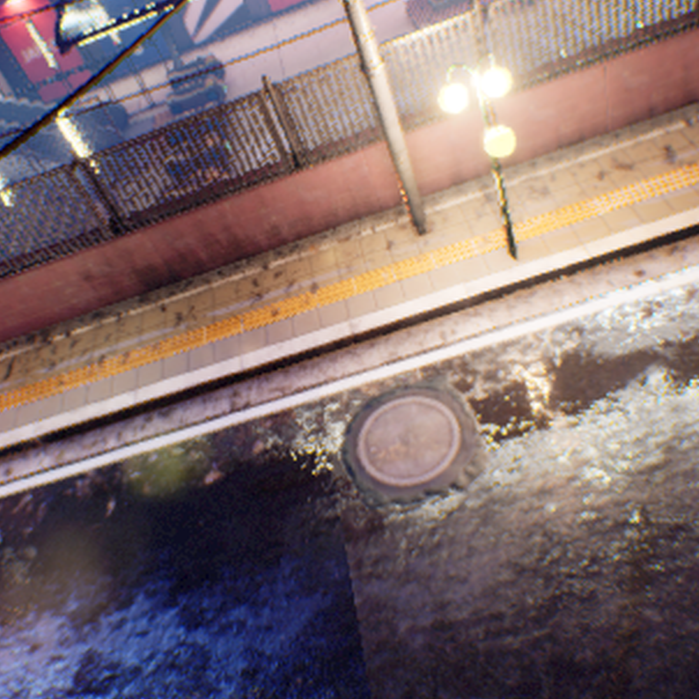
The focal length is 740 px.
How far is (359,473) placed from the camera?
760 centimetres

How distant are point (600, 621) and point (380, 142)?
5691 mm

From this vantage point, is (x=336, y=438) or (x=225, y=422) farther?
(x=225, y=422)

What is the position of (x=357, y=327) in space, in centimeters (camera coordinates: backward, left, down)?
(-862, -6, -28)

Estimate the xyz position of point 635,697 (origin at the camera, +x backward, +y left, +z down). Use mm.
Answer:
(-5727, -2037, 2491)

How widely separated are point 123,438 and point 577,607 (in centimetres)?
531

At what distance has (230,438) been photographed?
8372mm

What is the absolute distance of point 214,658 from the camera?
22.2 feet

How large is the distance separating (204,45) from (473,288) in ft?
86.1

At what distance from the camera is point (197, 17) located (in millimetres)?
29422

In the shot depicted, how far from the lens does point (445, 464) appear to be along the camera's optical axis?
7.40 metres

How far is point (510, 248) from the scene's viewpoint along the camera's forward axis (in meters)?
8.49

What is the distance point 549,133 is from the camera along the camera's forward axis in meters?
9.37

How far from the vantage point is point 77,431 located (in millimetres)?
9060

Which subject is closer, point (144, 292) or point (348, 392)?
point (348, 392)

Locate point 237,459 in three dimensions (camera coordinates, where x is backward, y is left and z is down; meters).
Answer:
(-8.15, 1.26, 1.18)

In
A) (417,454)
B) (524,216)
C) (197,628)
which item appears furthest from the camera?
(524,216)

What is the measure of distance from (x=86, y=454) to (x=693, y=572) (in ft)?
21.2

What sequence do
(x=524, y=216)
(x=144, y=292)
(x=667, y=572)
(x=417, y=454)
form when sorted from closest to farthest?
(x=667, y=572) → (x=417, y=454) → (x=524, y=216) → (x=144, y=292)

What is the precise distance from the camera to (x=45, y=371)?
976 cm

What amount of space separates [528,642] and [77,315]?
23.8 ft

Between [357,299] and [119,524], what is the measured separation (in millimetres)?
3712
